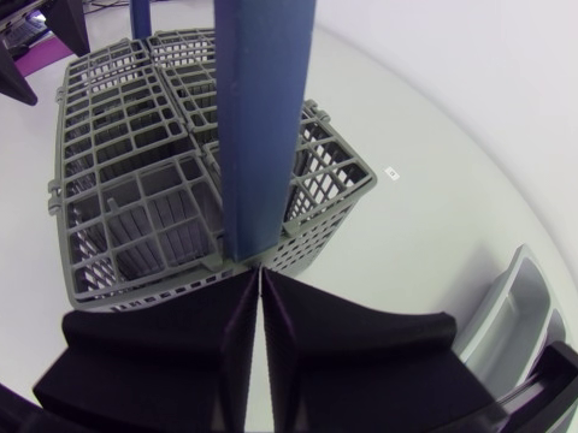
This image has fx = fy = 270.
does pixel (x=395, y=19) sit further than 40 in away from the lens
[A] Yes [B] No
[B] No
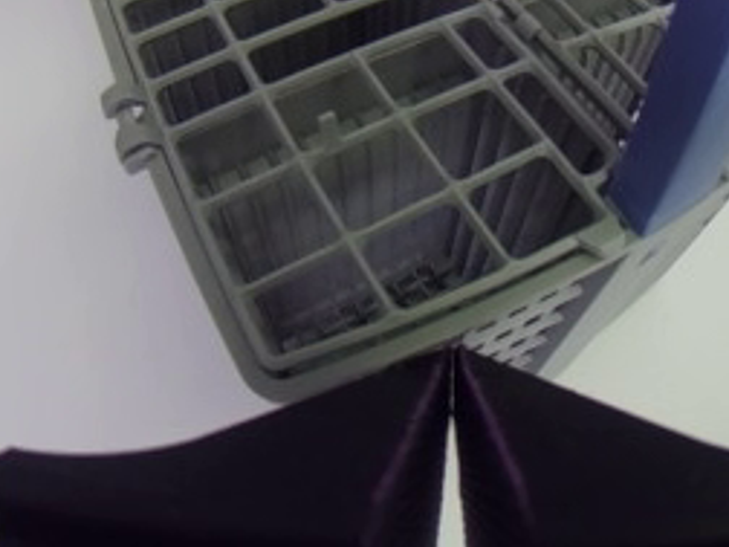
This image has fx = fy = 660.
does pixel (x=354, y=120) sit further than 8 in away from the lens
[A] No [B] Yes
[A] No
